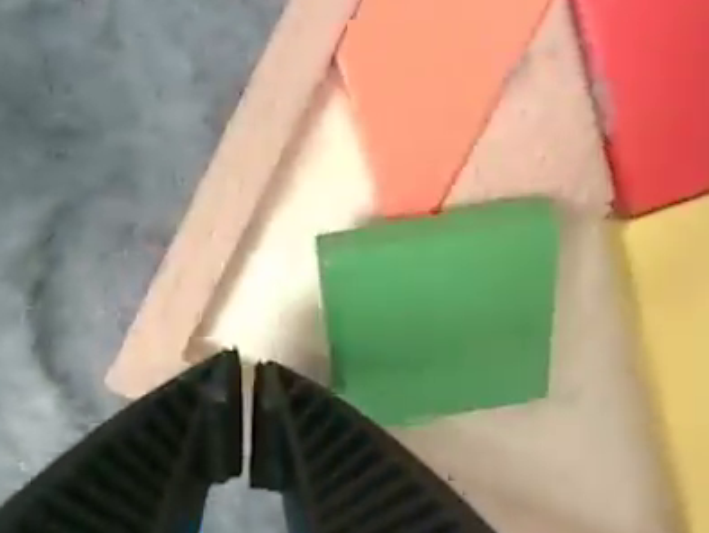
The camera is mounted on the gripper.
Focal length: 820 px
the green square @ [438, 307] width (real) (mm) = 38
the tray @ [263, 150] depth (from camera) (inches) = 5.2
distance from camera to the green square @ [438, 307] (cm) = 13.5
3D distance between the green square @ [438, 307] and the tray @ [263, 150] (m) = 0.039
